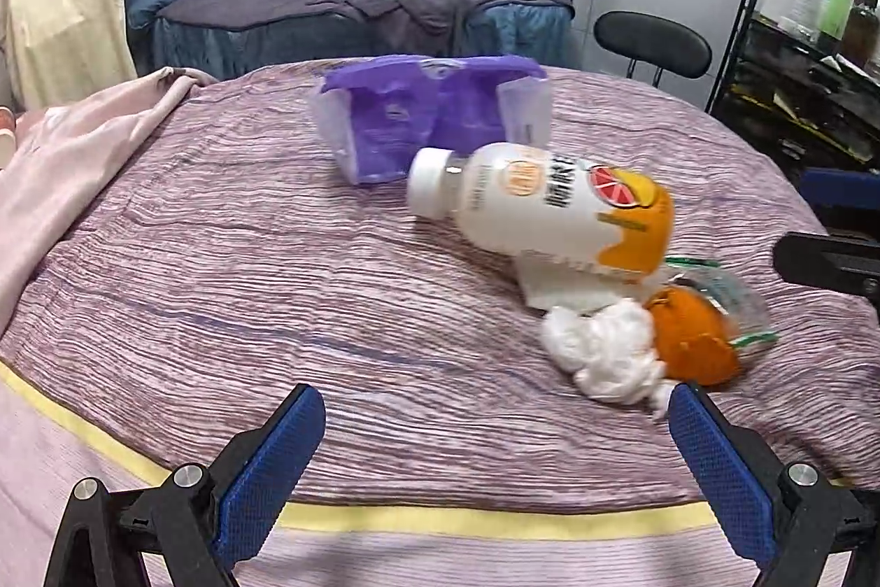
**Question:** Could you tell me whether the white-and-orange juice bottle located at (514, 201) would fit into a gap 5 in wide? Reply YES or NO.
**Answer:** YES

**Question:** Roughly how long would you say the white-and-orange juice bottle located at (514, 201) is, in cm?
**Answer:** Somewhere around 14.3 cm.

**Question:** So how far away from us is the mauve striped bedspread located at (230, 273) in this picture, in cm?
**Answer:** Depth: 21.5 cm.

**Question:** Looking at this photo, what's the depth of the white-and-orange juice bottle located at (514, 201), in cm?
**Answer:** The depth is 21.2 cm.

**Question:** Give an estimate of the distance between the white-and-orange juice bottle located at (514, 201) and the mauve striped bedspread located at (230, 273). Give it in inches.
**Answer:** 6.6 in

